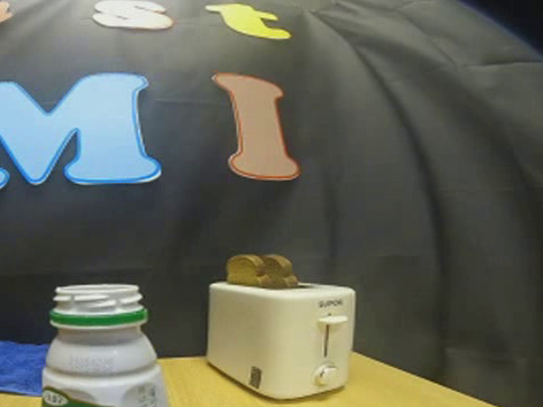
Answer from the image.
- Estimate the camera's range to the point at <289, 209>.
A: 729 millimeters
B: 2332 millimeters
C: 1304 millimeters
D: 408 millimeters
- A
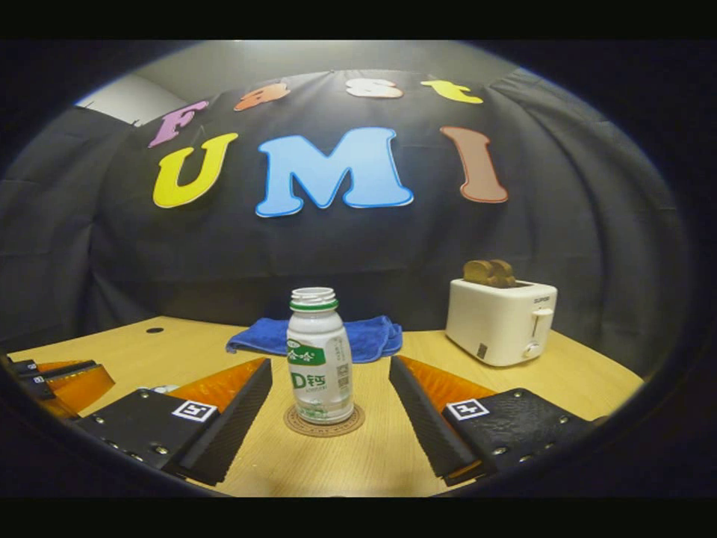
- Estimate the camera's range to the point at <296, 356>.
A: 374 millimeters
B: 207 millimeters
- B
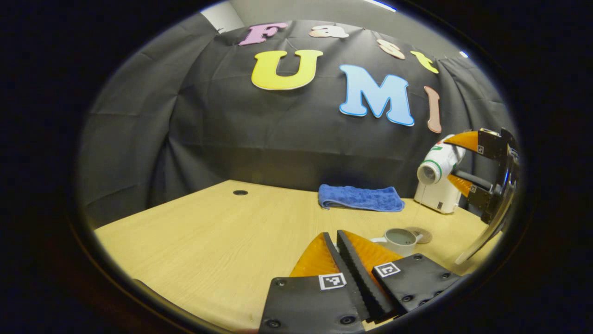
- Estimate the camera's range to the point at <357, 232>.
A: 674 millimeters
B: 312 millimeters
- B
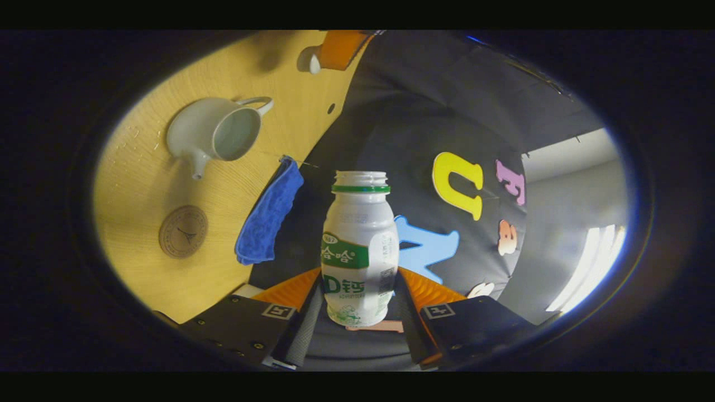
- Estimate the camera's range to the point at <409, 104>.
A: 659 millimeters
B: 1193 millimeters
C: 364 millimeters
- A
